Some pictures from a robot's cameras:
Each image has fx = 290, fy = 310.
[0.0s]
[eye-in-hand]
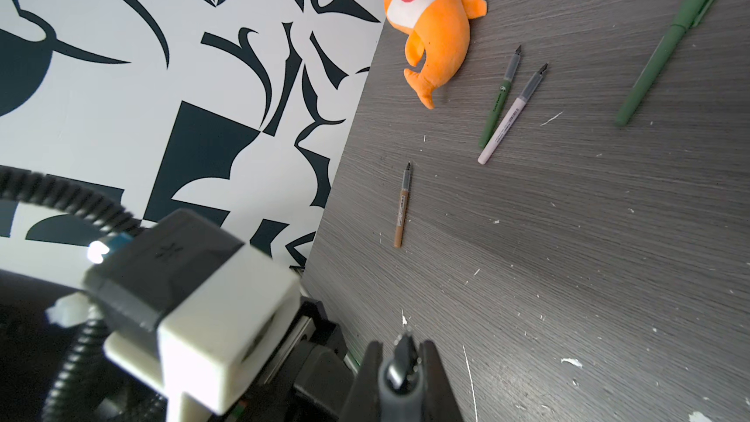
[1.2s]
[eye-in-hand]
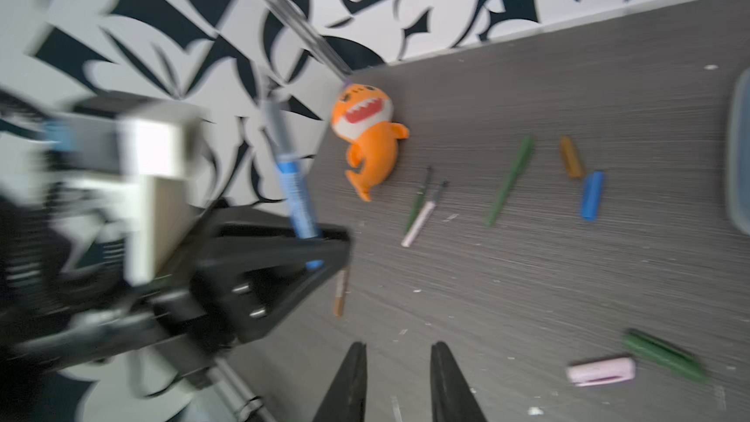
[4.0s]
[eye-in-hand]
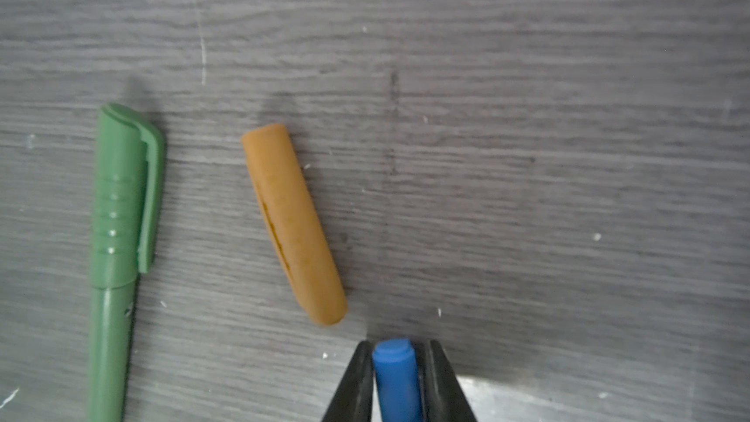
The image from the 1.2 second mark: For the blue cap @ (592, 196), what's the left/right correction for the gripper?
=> right 23.6 centimeters
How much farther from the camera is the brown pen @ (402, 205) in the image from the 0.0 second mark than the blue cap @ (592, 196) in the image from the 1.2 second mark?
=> 8.7 centimeters
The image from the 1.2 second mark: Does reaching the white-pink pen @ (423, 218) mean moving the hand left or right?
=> right
